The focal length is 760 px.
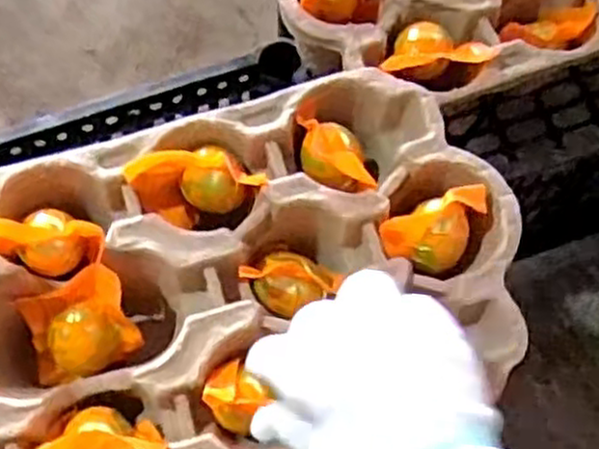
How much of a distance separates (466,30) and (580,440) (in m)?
0.44

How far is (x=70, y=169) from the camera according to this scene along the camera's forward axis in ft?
1.48

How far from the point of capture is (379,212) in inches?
17.75

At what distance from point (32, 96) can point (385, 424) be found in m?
0.69

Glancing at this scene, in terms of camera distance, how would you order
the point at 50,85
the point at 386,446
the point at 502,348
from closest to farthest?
1. the point at 386,446
2. the point at 502,348
3. the point at 50,85

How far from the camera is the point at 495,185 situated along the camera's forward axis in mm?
460

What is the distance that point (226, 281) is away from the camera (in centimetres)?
46.0

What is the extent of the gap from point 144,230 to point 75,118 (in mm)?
181

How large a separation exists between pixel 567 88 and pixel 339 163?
270mm

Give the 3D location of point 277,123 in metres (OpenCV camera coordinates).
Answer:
(-0.014, -0.062, 0.466)

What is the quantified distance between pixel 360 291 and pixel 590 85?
1.194ft

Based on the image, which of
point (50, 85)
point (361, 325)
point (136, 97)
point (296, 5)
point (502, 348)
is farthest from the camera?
point (50, 85)

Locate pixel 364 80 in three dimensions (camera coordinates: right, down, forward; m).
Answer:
(0.041, -0.091, 0.480)

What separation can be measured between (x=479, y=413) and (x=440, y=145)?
197 mm

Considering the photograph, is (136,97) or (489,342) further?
(136,97)

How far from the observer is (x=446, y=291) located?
448 mm

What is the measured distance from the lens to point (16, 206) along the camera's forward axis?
0.45 meters

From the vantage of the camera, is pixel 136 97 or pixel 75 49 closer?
pixel 136 97

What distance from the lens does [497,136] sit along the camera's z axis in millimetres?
603

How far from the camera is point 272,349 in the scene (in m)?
0.36

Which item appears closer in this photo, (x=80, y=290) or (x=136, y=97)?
(x=80, y=290)

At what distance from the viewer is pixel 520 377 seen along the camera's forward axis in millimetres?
767

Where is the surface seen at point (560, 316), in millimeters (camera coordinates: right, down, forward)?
(272, 96, 795)
